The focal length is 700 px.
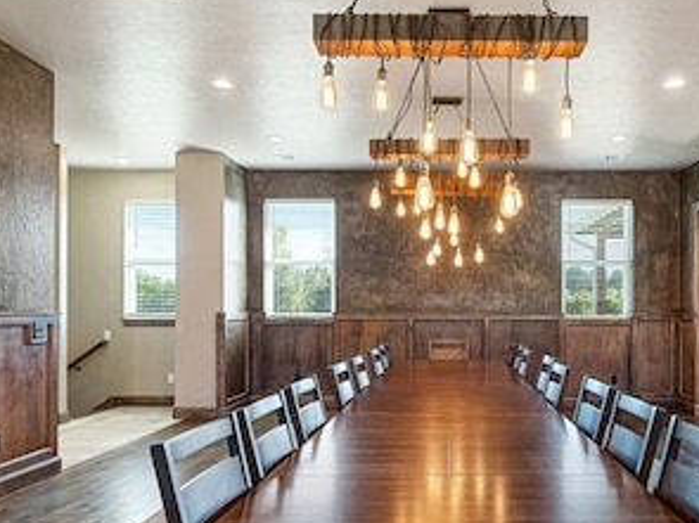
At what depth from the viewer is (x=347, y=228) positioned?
8.62m

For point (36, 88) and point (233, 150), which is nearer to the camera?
point (36, 88)

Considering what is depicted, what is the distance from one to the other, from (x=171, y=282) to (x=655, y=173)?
6099mm

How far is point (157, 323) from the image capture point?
8947 millimetres

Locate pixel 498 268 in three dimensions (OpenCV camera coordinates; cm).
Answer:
(185, 10, 840)

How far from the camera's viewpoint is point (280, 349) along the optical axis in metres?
8.63

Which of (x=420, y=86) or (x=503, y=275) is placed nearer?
(x=420, y=86)

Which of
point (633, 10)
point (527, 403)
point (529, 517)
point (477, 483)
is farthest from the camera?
point (633, 10)

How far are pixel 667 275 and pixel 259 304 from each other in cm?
498

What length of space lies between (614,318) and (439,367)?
13.9ft

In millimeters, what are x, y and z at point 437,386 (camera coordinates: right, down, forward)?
(480, 675, 3657)

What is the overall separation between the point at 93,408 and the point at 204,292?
240 cm

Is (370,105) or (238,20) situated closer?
(238,20)

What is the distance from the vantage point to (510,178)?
14.1 ft

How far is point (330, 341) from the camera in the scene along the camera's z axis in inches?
335

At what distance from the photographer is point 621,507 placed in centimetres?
138

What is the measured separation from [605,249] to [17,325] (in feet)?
20.8

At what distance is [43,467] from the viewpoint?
5.08 m

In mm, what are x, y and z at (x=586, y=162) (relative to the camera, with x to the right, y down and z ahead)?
(2739, -1130, 7835)

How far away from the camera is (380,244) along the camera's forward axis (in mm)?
8566

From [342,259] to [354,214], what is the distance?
1.85ft

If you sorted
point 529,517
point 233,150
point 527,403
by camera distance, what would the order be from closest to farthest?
point 529,517 → point 527,403 → point 233,150

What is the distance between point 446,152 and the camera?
4.80 meters
